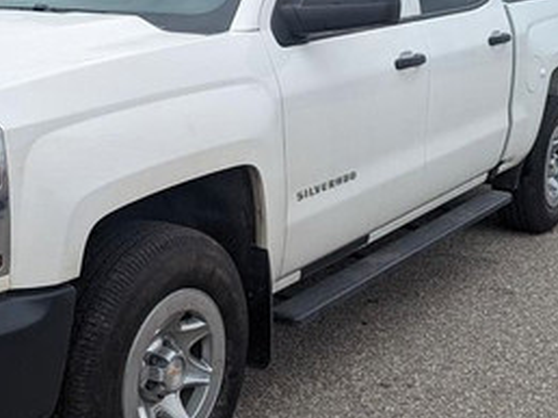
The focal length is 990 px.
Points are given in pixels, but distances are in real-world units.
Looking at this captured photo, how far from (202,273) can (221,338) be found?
30 cm

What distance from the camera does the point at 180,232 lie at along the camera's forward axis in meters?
3.02

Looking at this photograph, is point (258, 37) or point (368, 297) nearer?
point (258, 37)

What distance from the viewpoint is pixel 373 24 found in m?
3.71

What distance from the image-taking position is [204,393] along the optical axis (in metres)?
3.23

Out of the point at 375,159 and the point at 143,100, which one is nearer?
the point at 143,100

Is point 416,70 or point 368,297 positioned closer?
point 416,70

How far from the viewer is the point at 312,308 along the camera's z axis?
3.65 metres

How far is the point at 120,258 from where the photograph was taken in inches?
112

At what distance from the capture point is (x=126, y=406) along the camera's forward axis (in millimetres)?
2888

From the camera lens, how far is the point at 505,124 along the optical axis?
537 centimetres

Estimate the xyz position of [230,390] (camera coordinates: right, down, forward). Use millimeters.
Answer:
(-166, 595, 3341)

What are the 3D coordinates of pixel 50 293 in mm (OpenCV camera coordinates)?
(-589, 221, 2535)

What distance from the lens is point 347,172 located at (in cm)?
387

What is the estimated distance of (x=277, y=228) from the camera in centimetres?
348

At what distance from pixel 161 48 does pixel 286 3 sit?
29.7 inches

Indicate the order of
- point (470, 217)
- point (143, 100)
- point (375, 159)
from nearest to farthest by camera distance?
1. point (143, 100)
2. point (375, 159)
3. point (470, 217)

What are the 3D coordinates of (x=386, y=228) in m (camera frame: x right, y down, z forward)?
(0.45, 0.08, 4.37)

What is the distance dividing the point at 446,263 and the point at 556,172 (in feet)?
3.91

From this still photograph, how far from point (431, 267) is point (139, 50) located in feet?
10.1

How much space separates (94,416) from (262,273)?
91 centimetres

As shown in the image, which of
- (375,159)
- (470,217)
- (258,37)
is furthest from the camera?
(470,217)

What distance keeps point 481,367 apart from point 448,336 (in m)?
0.33
